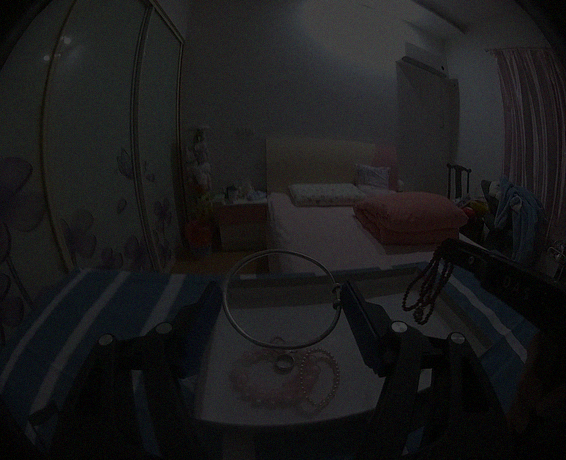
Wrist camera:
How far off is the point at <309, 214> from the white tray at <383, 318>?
1.54 meters

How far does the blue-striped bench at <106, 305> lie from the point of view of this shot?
0.26 meters

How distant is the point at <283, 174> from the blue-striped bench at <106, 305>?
1.96 meters

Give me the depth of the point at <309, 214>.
1.60 meters

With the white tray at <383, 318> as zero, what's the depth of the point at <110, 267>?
0.81 meters

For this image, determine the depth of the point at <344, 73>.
1.81 meters

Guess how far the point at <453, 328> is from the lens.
0.21 meters

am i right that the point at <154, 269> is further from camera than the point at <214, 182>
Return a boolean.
False

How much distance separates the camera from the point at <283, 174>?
2.07 meters

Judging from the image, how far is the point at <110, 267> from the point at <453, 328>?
1.34 meters

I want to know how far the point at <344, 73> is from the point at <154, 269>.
2.58 meters

